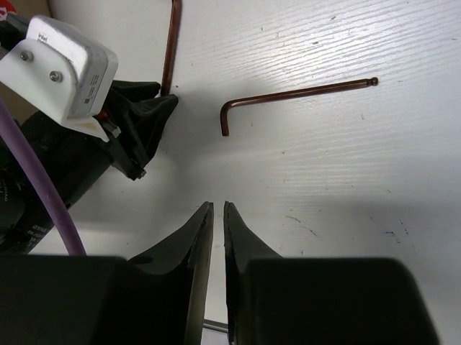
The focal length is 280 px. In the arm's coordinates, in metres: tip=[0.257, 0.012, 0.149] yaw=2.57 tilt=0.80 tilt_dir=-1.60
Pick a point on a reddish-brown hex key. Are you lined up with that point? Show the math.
Reddish-brown hex key: pixel (362, 83)
Spot straight below the gripper: (293, 166)
Gap right in the picture ≈ 0.054 m
Gap up in the picture ≈ 0.074 m
Picture right, in the arm's axes = (cos(yaw), sin(yaw)) = (cos(2.57), sin(2.57)) = (-0.841, 0.541)
Picture up, in the arm's axes = (-sin(yaw), cos(yaw)) = (-0.541, -0.841)
Move = gap right × picture right + gap up × picture up = 0.054 × (-0.841, 0.541) + 0.074 × (-0.541, -0.841) = (-0.085, -0.033) m
Goal = tip + move = (0.257, 0.012) + (-0.085, -0.033) = (0.172, -0.021) m
Length of the move = √((-0.085)² + (-0.033)²) = 0.091 m
Lined up (within 0.02 m)? 0.091 ≥ 0.02, so no
